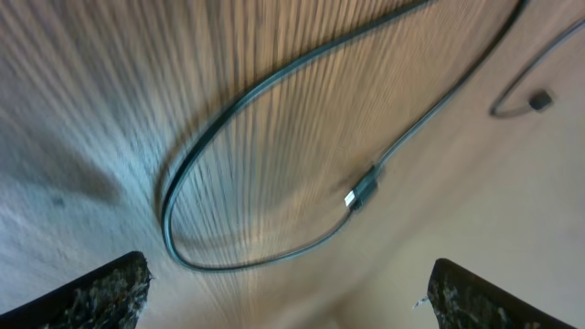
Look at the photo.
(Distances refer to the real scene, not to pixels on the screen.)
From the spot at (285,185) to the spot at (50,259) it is 9.3 cm.
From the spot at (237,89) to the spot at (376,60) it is 5.4 cm.
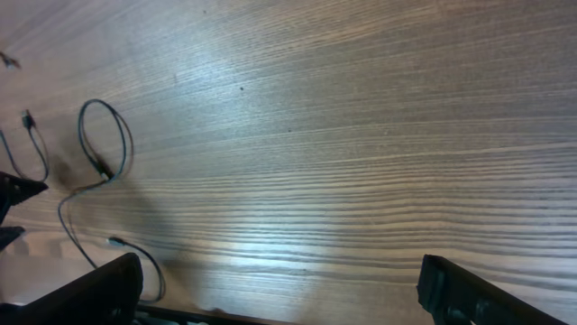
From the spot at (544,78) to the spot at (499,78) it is 3.2 cm.
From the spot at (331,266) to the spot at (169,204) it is 24.9 cm.
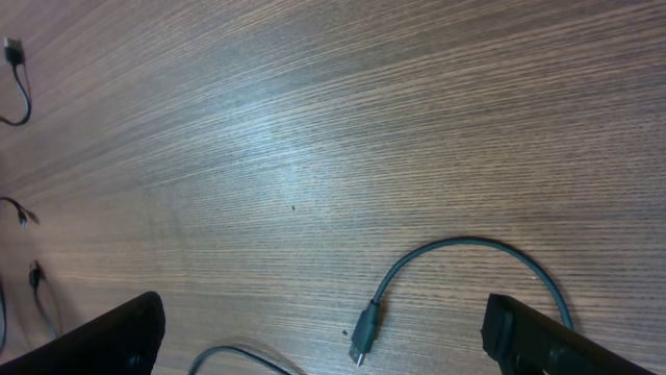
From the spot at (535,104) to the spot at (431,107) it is 5.3 cm.
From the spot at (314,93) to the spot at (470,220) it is 13.0 cm.
